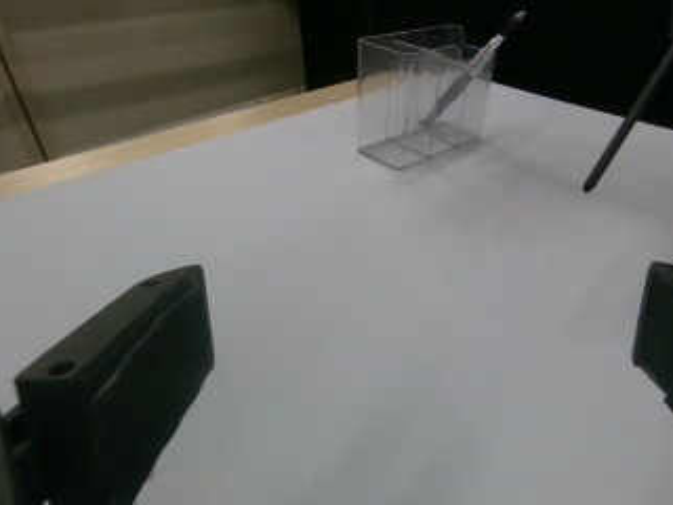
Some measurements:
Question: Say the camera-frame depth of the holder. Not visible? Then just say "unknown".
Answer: about 0.380 m

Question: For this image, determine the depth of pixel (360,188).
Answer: about 0.379 m

